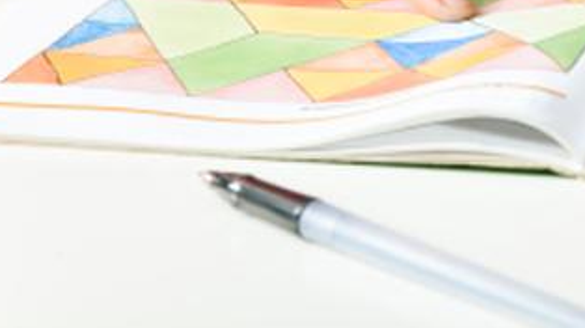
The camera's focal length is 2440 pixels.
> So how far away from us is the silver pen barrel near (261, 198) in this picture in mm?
The camera is 544 millimeters from the silver pen barrel near (261, 198).
